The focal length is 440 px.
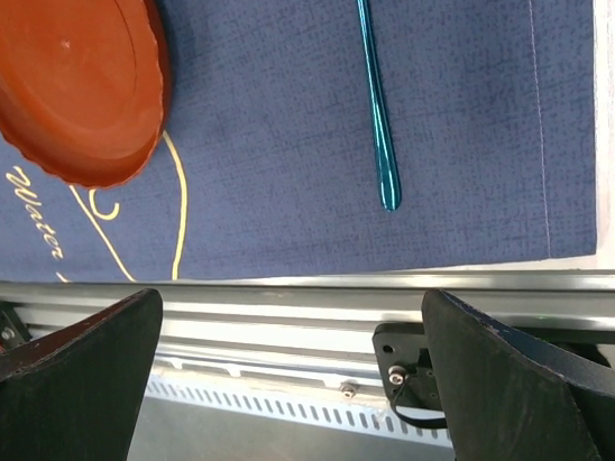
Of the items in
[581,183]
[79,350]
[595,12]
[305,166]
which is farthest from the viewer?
[305,166]

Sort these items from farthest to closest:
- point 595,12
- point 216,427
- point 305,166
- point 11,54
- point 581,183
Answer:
1. point 216,427
2. point 11,54
3. point 305,166
4. point 581,183
5. point 595,12

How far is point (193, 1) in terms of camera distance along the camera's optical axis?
21.9 centimetres

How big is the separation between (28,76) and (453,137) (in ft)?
0.877

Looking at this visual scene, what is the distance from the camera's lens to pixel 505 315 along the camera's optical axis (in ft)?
0.851

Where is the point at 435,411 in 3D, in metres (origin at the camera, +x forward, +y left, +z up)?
(0.300, -0.088, -0.124)

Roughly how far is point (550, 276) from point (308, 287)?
148mm

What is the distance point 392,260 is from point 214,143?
0.124 metres

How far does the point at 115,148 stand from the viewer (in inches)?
11.14

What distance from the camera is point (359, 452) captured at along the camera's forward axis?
14.55 inches

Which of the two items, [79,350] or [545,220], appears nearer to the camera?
[79,350]

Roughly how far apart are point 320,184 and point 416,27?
0.309 ft

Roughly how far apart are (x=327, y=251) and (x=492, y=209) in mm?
98

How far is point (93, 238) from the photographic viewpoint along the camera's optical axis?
0.349 metres

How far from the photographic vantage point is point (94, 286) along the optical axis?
0.396m

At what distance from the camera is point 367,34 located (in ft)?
0.647

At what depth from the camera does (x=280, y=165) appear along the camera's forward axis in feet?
0.822

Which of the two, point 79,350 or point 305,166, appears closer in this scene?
point 79,350

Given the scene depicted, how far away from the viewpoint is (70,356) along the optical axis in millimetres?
89

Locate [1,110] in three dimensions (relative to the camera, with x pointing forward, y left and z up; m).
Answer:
(0.293, 0.208, 0.081)

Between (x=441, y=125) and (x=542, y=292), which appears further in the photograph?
(x=542, y=292)

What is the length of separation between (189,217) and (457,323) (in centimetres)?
21.8

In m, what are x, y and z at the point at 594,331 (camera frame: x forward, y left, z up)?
(0.237, -0.155, -0.055)
